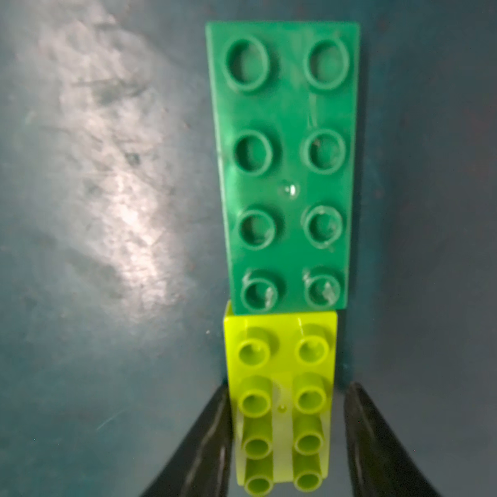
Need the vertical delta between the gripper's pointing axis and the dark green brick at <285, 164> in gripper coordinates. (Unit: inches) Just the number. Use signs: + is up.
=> 2.9
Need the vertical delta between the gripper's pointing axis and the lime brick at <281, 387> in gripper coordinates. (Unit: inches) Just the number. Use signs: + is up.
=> 0.5
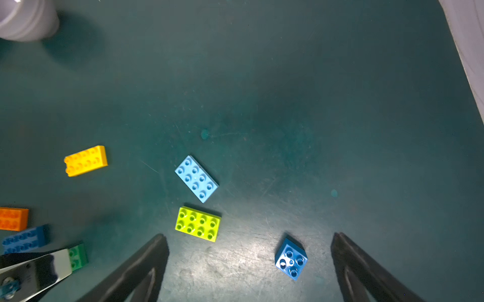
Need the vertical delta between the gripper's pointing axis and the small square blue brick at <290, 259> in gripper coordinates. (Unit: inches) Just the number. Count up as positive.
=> -5.7
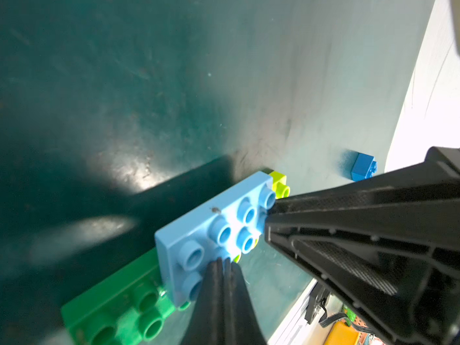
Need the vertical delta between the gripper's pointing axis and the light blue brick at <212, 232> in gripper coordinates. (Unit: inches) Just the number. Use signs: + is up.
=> 0.8
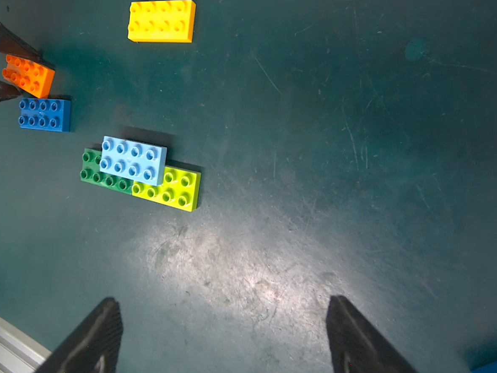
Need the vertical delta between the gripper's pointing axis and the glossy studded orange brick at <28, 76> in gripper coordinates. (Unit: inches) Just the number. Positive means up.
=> 0.9
